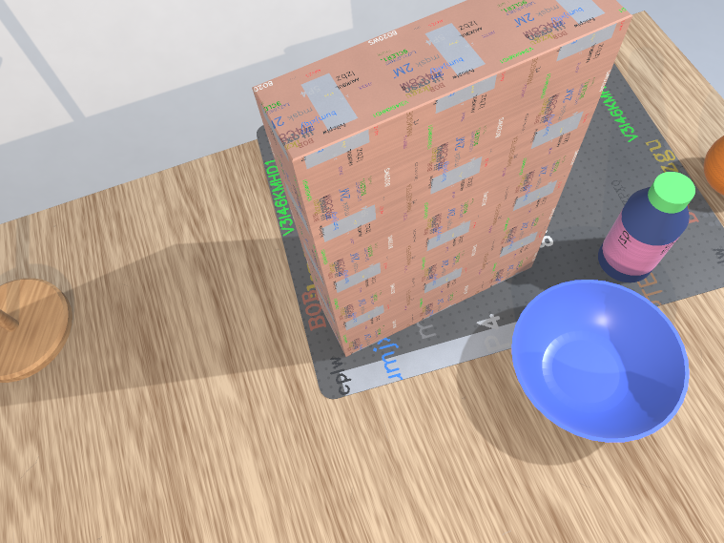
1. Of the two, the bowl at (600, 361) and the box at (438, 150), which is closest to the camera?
box
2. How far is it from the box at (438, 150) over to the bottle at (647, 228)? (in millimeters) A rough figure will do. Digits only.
239
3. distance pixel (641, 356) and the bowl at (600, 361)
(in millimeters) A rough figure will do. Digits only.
33
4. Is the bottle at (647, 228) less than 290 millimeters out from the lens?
no
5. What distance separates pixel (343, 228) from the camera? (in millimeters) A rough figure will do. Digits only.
354
